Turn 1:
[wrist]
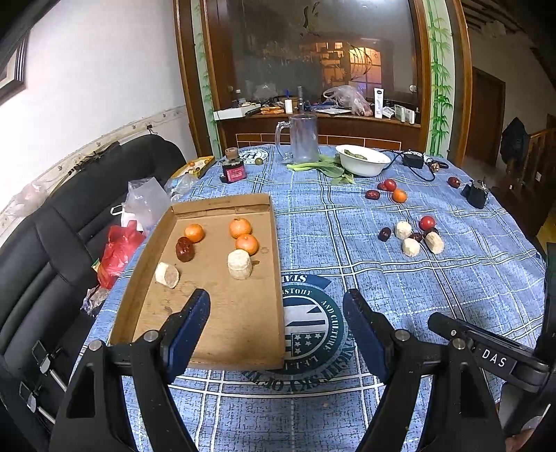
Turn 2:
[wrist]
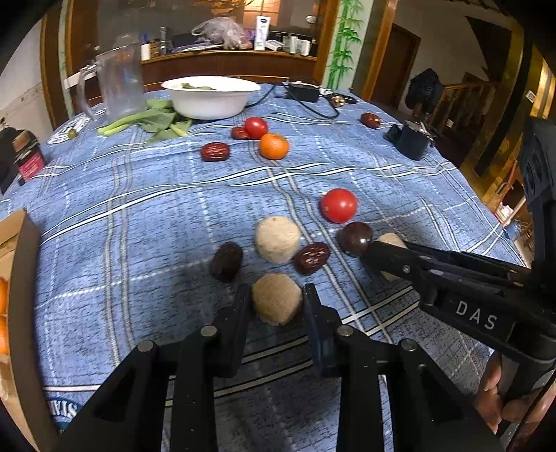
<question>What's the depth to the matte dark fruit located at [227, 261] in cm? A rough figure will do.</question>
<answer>13</answer>
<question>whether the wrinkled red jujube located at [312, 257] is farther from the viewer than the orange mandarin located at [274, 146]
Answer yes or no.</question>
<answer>no</answer>
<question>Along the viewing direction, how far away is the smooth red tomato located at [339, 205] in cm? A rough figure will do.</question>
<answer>16</answer>
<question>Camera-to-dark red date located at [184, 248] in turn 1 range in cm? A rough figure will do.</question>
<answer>31</answer>
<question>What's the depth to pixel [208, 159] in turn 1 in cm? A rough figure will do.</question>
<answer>131</answer>
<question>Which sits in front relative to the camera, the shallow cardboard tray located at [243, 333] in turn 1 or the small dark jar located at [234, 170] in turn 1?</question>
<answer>shallow cardboard tray</answer>
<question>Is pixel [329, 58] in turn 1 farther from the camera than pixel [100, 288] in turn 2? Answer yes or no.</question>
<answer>yes</answer>
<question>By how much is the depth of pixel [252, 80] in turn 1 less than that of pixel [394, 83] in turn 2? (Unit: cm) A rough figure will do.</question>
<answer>191</answer>
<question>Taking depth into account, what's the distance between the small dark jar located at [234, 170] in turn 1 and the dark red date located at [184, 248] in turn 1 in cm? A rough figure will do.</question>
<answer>28</answer>
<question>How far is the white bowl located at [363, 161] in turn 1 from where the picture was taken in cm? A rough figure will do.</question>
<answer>46</answer>
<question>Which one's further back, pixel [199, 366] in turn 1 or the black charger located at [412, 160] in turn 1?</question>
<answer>black charger located at [412, 160] in turn 1</answer>
